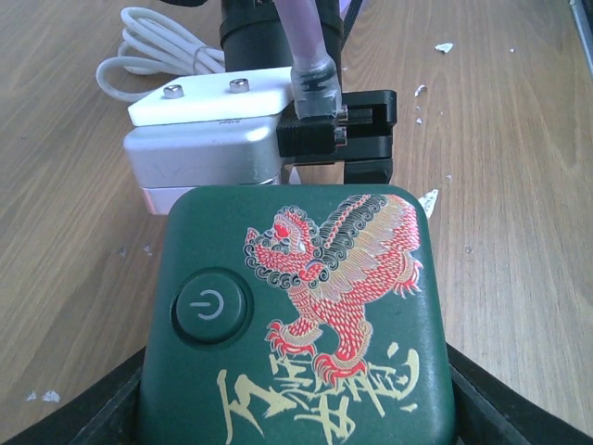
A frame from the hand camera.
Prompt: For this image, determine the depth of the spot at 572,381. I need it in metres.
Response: 0.187 m

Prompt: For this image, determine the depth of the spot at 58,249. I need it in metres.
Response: 0.228 m

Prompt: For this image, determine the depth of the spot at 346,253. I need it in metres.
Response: 0.070 m

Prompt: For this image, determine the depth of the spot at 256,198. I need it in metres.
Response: 0.076 m

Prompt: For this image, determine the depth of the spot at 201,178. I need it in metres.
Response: 0.099 m

